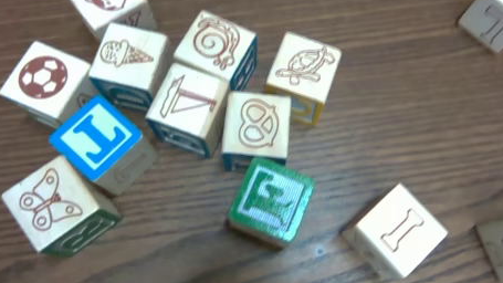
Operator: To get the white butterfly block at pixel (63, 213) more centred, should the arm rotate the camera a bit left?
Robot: yes
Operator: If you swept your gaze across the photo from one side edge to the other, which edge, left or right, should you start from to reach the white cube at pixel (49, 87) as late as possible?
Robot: right
